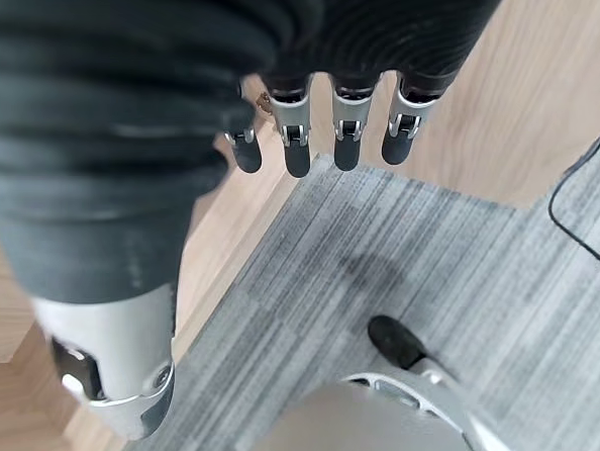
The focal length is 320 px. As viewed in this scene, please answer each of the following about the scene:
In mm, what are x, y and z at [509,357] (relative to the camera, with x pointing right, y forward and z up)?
(340, 522, -215)

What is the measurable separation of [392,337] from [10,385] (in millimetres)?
744

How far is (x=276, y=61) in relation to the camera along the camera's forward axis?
0.216ft

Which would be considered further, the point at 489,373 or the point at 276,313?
the point at 276,313

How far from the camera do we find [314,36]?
66mm

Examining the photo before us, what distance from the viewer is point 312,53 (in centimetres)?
7.2

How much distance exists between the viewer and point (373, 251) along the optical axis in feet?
2.03

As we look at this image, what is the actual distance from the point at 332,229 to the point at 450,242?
215mm

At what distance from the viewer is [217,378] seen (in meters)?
0.63

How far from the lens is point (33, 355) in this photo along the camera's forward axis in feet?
2.12

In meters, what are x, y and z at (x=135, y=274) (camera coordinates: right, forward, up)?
(-0.029, 0.055, -0.009)

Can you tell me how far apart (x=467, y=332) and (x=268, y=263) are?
1.262ft

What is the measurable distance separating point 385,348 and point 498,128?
0.37 m

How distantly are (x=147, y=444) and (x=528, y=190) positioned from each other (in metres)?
0.83

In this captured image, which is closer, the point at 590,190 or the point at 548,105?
the point at 548,105

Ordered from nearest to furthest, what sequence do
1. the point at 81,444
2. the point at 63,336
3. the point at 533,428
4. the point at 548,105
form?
the point at 63,336 < the point at 548,105 < the point at 533,428 < the point at 81,444

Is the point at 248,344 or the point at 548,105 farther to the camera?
the point at 248,344

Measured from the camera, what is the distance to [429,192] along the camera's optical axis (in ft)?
2.03

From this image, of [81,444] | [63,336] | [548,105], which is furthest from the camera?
[81,444]

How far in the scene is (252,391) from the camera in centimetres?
60.7

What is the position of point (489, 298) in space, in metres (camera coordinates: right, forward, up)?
(0.322, 0.551, -0.125)

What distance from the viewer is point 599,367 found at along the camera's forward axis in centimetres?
49.1

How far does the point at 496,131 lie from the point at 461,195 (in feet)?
0.78
